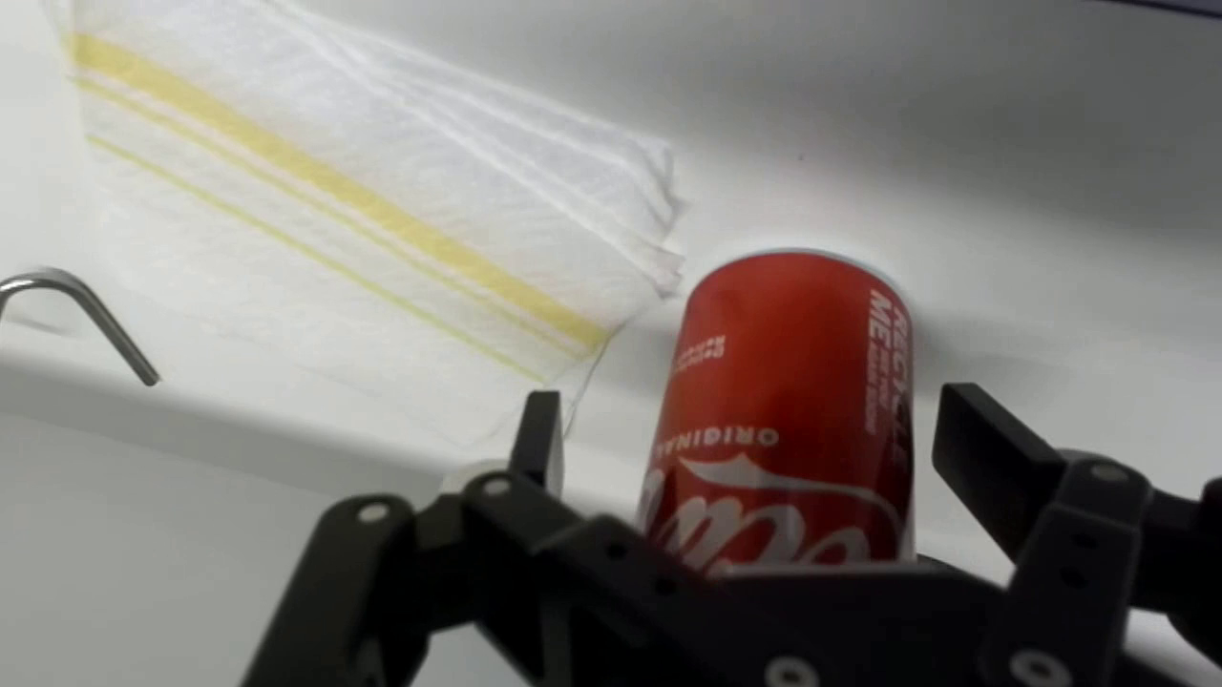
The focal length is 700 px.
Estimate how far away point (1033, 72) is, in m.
0.12
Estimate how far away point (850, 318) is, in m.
0.15
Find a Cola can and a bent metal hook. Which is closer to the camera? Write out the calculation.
Cola can: at (787, 371), depth ≈ 14.3 cm
Bent metal hook: at (86, 306), depth ≈ 26.9 cm
Depths: 14.3 < 26.9
Answer: Cola can
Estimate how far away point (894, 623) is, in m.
0.08
